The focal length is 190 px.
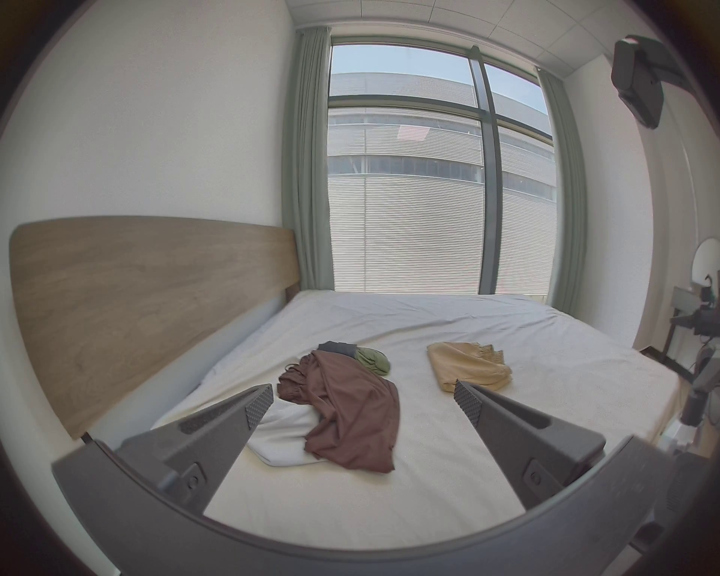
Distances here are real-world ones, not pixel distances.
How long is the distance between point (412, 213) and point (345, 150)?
77.5cm

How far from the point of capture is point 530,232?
138.4 centimetres

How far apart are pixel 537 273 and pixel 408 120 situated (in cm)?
183.6

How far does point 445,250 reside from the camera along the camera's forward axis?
5.126ft

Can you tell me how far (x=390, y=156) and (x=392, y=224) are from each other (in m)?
0.578

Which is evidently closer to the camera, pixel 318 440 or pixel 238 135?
pixel 318 440

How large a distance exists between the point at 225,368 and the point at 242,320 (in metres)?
0.311

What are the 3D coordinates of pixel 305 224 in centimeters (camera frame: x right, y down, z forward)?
(-40.1, -47.0, 135.3)

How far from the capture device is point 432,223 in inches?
59.67

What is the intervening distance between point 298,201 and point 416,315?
3.730 ft

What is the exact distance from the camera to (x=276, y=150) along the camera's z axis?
1151 millimetres

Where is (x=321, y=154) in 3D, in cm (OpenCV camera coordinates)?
(-27.4, -96.5, 121.8)

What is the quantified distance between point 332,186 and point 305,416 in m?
1.571

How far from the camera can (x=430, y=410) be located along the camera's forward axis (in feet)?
1.391

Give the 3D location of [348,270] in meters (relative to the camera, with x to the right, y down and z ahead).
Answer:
(-0.091, -0.153, 1.600)

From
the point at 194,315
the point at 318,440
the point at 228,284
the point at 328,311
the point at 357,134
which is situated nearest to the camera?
the point at 318,440

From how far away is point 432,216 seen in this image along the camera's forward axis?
1.503 meters

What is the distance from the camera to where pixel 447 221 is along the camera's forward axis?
59.39 inches

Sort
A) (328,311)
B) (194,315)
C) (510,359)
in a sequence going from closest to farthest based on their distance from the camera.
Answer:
(194,315)
(510,359)
(328,311)

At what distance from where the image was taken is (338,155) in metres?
1.411

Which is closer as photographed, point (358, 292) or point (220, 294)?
point (220, 294)

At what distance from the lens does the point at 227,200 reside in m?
0.726

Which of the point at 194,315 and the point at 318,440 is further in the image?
the point at 194,315
